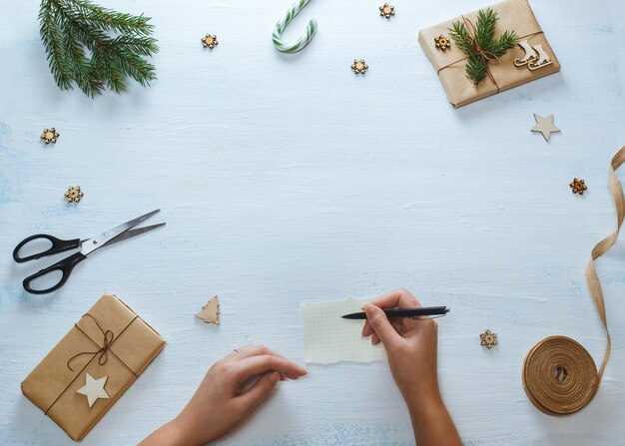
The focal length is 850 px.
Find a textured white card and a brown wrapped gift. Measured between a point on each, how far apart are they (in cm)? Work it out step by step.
Textured white card: pixel (336, 333), depth ≈ 112.0 cm
Brown wrapped gift: pixel (95, 357), depth ≈ 111.5 cm
Offset in the image plane ≈ 31.7 cm
Depth offset = 112.0 - 111.5 = 0.5 cm
Straight-line distance = √(offset in the image plane² + depth offset²) = √(31.7² + 0.5²) = 31.7 cm
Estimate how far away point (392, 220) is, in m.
1.153
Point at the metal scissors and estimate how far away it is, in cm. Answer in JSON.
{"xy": [79, 255], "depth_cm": 114.1}
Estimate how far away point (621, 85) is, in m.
1.191
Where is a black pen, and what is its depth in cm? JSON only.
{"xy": [405, 312], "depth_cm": 108.1}
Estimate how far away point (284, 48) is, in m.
1.193
